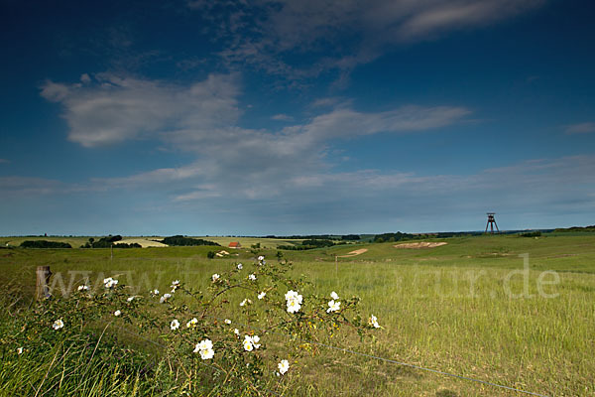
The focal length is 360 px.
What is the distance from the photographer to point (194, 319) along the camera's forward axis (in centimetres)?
370

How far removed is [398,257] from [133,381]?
34002mm

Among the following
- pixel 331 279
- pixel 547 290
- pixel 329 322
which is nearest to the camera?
pixel 329 322

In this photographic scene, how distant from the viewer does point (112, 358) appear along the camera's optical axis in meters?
3.80

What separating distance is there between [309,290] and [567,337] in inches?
256

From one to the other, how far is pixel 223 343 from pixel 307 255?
3246 cm

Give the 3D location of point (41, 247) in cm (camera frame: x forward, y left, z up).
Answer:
(3366, 2421, -464)

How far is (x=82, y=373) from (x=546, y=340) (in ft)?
23.0

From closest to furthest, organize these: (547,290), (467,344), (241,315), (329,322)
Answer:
1. (329,322)
2. (467,344)
3. (241,315)
4. (547,290)

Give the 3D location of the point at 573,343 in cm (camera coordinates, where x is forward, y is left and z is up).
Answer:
(610, -473, -249)

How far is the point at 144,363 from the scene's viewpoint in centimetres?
459

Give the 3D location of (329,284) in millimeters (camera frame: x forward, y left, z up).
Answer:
(12414, -1123, -2988)

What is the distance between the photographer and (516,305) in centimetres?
882

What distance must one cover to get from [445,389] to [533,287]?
928 cm

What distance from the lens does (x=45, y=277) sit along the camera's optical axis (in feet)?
23.5

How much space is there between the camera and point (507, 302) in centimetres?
916

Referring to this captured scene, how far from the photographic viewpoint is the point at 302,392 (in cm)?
414

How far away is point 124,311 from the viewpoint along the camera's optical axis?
4.79 metres

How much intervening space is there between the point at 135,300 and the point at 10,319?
201 cm

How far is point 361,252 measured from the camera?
44.2 meters

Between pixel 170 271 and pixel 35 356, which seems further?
pixel 170 271

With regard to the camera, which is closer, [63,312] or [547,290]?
[63,312]

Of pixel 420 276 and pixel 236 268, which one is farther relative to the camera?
pixel 420 276
